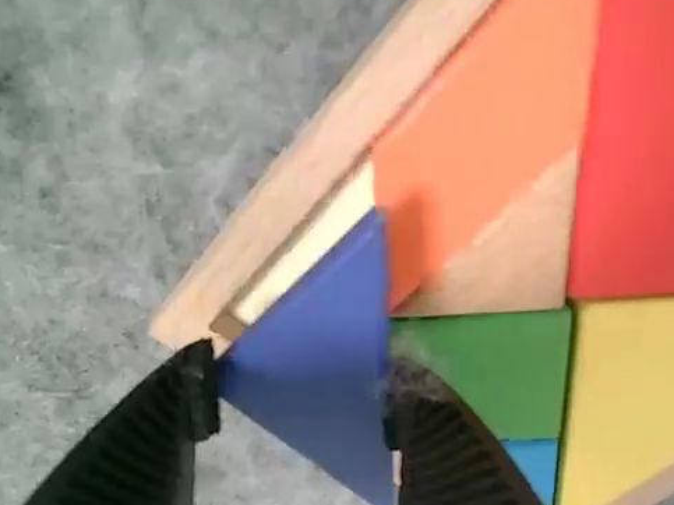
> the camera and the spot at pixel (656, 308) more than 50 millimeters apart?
Yes
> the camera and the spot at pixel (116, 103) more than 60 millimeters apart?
Yes
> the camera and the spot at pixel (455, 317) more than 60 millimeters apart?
Yes
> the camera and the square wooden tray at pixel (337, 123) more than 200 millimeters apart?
No
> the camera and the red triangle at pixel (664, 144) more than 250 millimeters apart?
No
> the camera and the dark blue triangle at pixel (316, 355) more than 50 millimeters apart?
Yes
